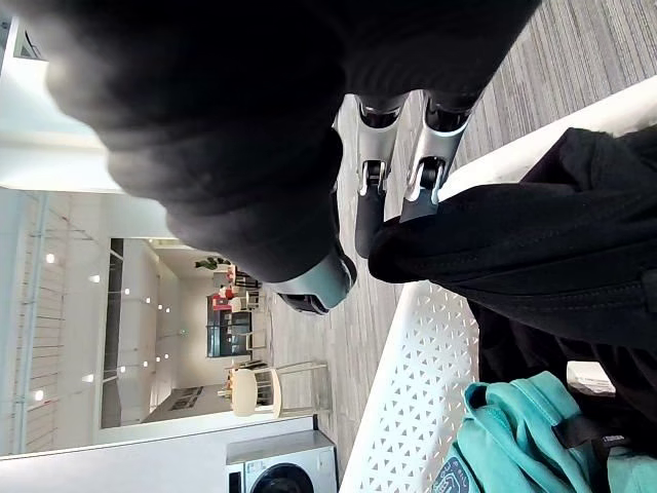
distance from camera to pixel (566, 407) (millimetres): 181
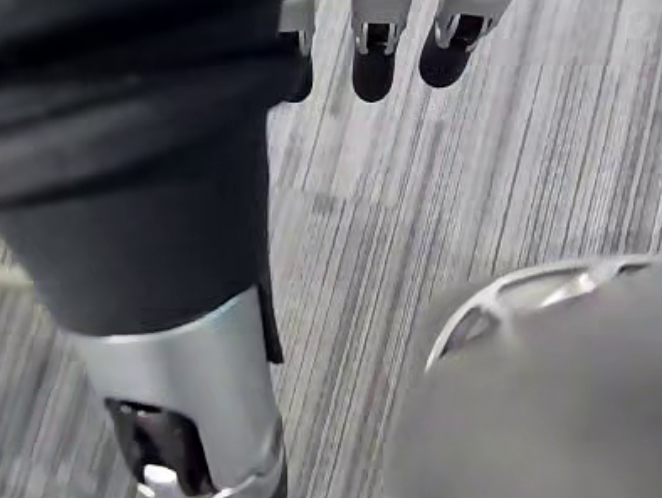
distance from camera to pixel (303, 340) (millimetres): 565
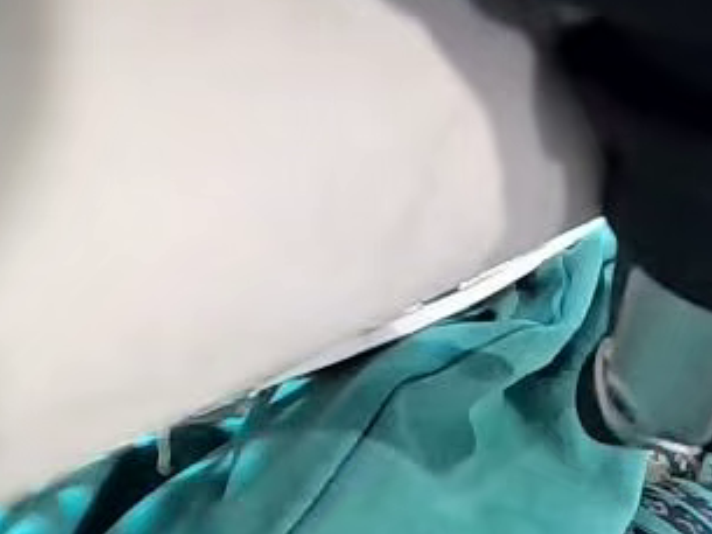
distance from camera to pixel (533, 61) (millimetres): 62
